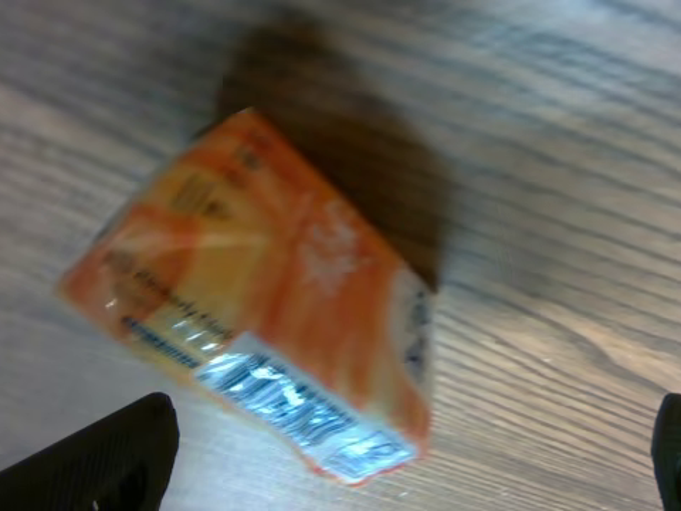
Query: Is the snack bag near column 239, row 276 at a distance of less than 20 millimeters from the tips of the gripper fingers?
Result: No
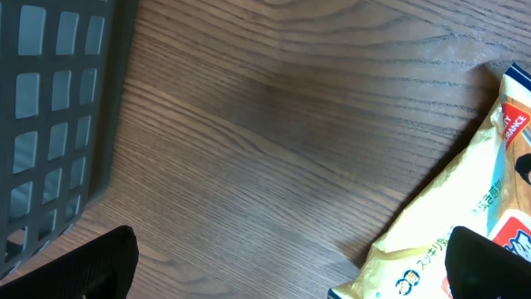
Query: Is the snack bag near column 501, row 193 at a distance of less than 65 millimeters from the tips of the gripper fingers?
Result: No
